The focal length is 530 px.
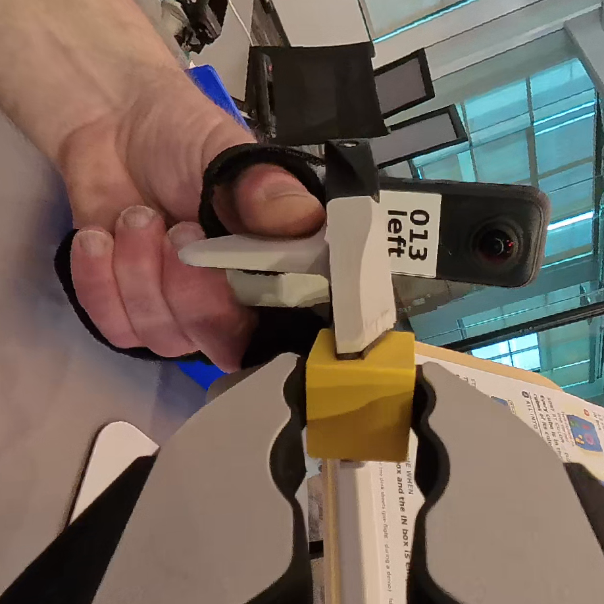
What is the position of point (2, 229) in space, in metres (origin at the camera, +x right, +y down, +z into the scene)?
(-0.178, -0.037, 0.359)

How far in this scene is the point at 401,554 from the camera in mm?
273

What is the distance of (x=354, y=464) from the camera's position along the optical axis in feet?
0.927

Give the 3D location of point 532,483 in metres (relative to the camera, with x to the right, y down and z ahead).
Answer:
(0.039, 0.031, 0.081)

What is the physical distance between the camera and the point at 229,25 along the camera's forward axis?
57.25 inches

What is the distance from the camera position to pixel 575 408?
412mm

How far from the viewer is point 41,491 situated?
30.5 cm

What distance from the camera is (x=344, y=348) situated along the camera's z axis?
0.396ft

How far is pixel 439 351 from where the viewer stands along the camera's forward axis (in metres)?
0.403

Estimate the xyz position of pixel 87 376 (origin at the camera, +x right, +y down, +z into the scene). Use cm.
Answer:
(-14.2, 5.7, 37.5)

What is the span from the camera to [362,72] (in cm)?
148.8

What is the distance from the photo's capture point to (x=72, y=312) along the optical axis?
1.266 ft
